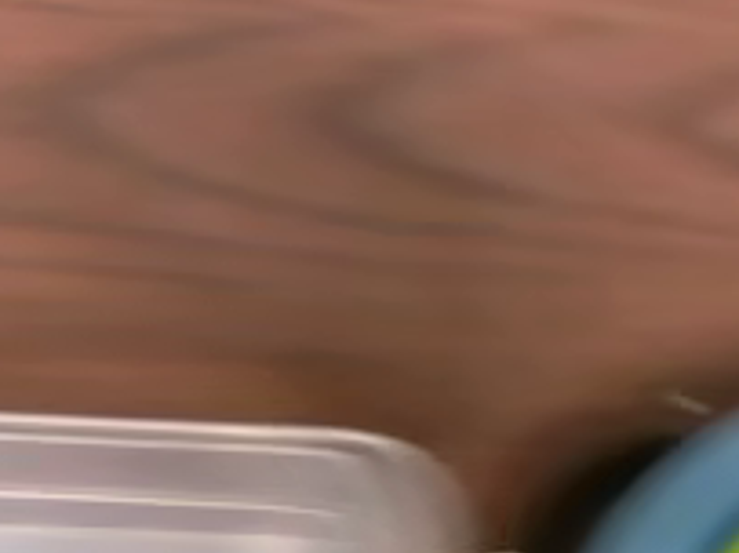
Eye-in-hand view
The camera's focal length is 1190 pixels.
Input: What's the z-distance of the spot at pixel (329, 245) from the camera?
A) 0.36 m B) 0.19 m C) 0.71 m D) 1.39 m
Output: A) 0.36 m
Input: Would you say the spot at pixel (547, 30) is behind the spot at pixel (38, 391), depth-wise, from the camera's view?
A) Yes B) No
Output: A) Yes
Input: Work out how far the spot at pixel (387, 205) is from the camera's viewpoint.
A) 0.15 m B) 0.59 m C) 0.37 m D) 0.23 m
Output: C) 0.37 m
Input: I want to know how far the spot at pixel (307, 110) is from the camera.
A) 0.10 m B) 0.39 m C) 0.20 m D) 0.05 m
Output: B) 0.39 m
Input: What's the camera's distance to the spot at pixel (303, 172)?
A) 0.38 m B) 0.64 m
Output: A) 0.38 m
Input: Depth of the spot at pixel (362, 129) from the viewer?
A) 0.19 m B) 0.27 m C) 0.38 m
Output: C) 0.38 m
